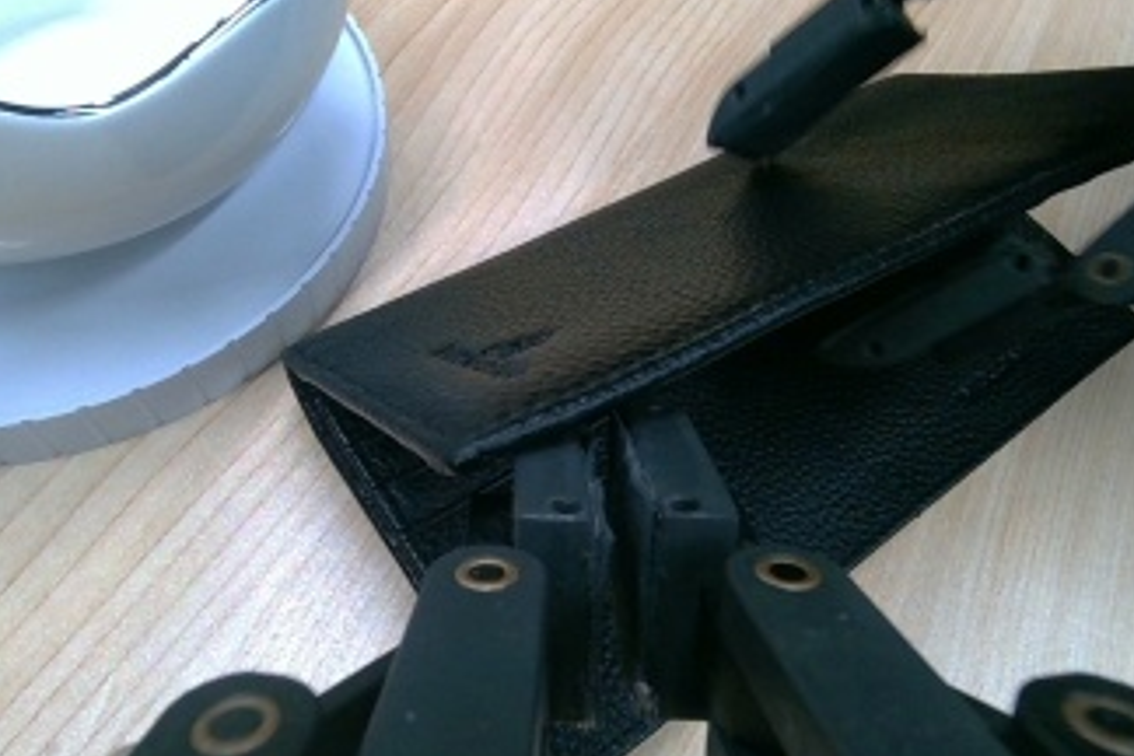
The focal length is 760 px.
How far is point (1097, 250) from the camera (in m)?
0.122
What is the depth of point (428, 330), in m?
0.122
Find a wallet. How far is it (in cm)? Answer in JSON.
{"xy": [670, 306], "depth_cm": 10.2}
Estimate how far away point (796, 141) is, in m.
0.162
